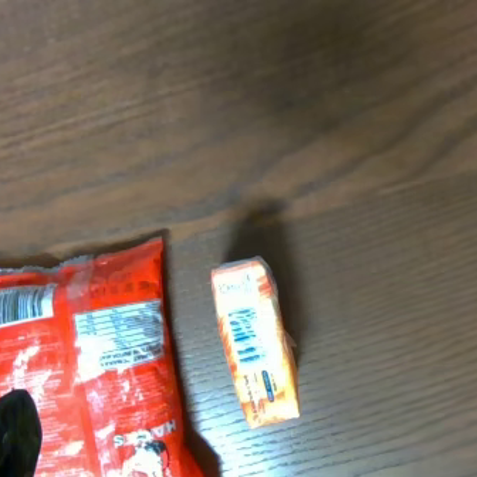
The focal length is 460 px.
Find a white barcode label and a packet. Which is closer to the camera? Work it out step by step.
White barcode label: at (12, 305), depth ≈ 23.5 cm
Packet: at (251, 331), depth ≈ 20.8 cm
Comparison: 20.8 < 23.5
Answer: packet
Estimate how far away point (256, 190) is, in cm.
26.0
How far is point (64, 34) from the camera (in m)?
0.262
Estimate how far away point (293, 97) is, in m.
0.258
